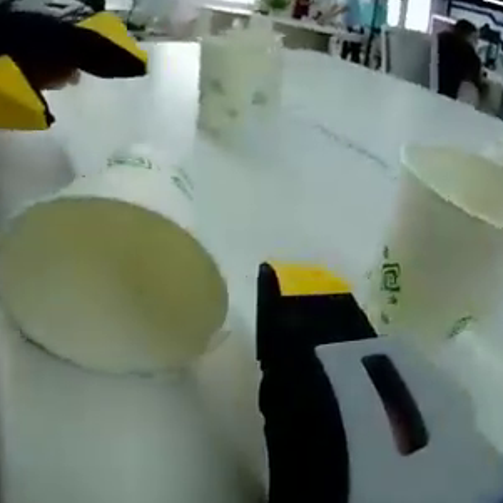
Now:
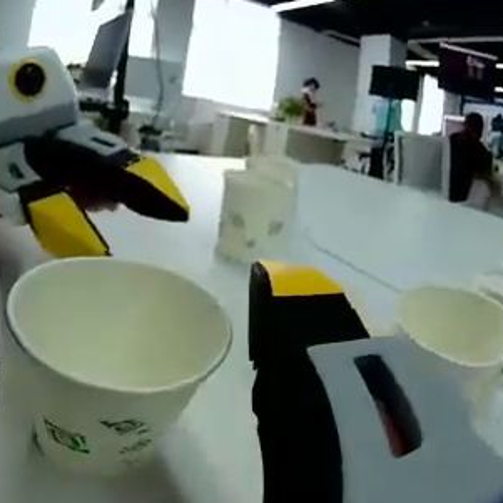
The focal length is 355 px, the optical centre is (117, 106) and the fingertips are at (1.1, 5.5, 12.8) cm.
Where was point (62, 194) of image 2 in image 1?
[4, 58]
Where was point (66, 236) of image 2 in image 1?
[6, 102]
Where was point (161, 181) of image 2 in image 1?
[116, 34]
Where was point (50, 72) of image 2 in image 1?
out of view
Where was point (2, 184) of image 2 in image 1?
out of view
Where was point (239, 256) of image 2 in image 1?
[222, 128]
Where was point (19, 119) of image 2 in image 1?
out of view
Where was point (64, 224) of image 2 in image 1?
[5, 90]
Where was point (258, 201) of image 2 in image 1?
[238, 67]
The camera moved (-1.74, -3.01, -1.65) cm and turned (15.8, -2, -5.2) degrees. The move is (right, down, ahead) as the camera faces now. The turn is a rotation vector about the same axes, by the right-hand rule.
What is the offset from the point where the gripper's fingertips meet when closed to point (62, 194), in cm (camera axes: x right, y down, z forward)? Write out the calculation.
In image 1: (4, 58)
Lens distortion: too large to triangulate
Depth by eye: about 19.6 cm
Right of the camera: about -3.1 cm
Down from the camera: about 5.0 cm
Offset = (right, down, depth) - fingertips = (-3.1, 5.0, 19.6) - (1.1, 5.5, 12.8) = (-4.2, -0.5, 6.8) cm
If I closed now, would that point be between the fingertips? no
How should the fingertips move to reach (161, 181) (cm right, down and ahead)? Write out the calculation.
In image 1: (116, 34)
Lens distortion: small
Corrected for the turn = (116, 34) rotated by (-15.8, 2, 5.2) degrees = (130, 134)
Disparity in y = 134 - 181 = -47 px
Pixels from centre = 134 - 106 = 28 px
Depth = (focal length * move down - pixels from centre * move ahead) / disparity = (355 * (-3.01) - 28 * (-1.65)) / (-47) = (-1068.55 - (-46.2)) / (-47) = -1022.35 / (-47) = 21.8 cm
Right of the camera = (x - centre x) * depth / focal length = (161 - 117) * 21.8 / 355 = 2.7 cm
Down from the camera = (y - centre y) * depth / focal length = (181 - 106) * 21.8 / 355 = 4.6 cm
Offset = (right, down, depth) - fingertips = (2.7, 4.6, 21.8) - (1.1, 5.5, 12.8) = (1.6, -0.9, 9.0) cm
If I closed now, would that point be between the fingertips? no
